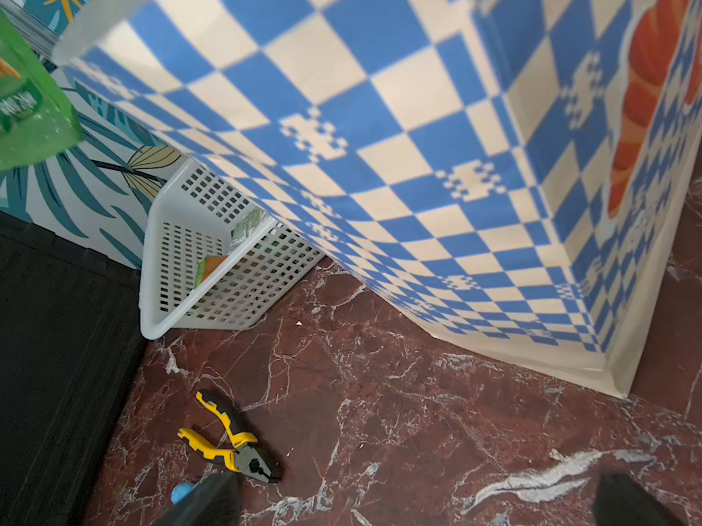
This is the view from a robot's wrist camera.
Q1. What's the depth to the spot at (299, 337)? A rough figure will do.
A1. 44 centimetres

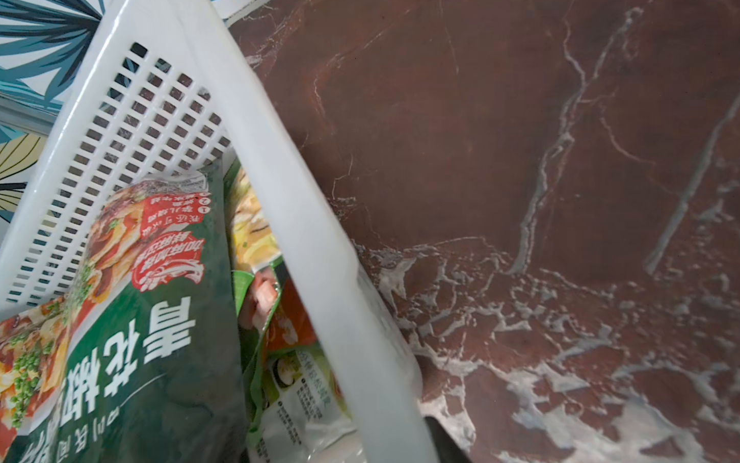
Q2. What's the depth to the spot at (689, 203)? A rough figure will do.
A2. 13 centimetres

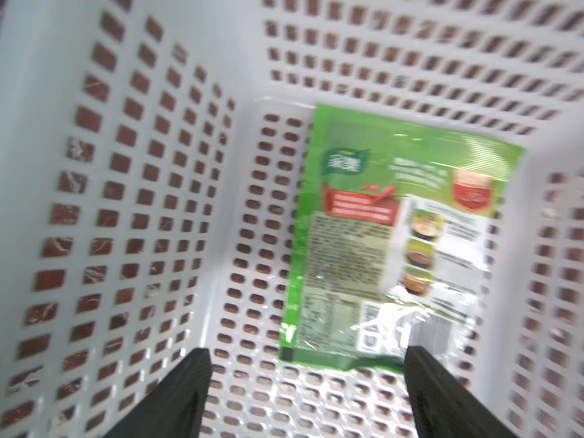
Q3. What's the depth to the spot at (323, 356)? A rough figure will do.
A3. 15 centimetres

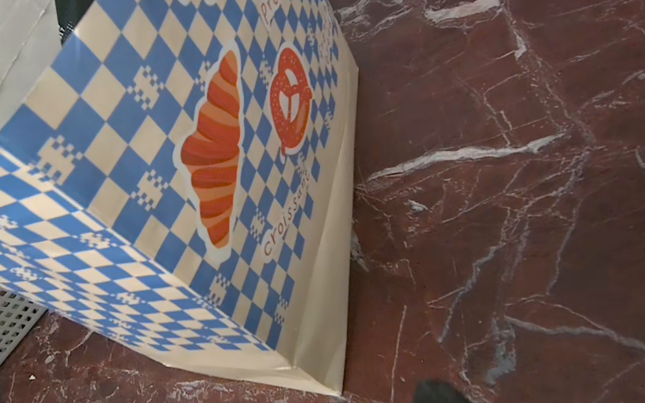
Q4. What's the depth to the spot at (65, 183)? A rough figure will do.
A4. 12 centimetres

